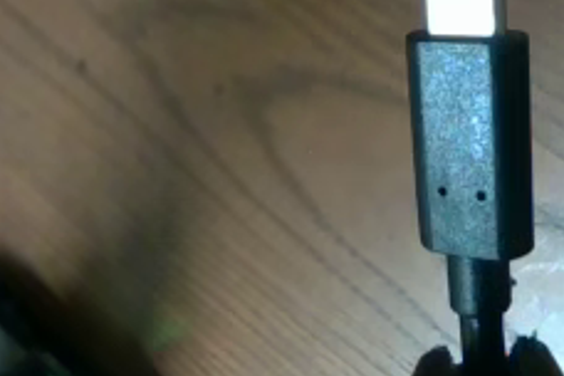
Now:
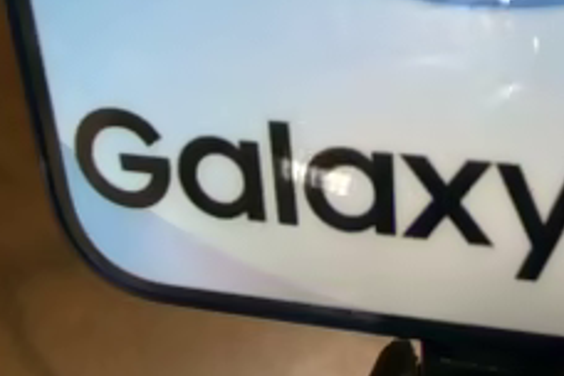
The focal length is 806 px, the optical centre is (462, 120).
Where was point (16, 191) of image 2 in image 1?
[260, 30]
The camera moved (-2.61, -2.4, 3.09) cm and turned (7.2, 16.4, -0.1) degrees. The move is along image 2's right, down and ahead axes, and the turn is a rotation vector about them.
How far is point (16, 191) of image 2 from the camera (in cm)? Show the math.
In image 1: (260, 30)
Lens distortion: small
Without the rotation = (260, 30) rotated by (-7.2, -16.4, 0.1) degrees = (-10, 127)
Shift in y = 127 − 191 = -64 px
Pixels from centre = 127 − 120 = 7 px
Depth = (focal length × move down − pixels from centre × move ahead) / shift = (806 × (-2.4) − 7 × 3.09) / (-64) = (-1934.4 − 21.63) / (-64) = -1956.03 / (-64) = 30.6 cm
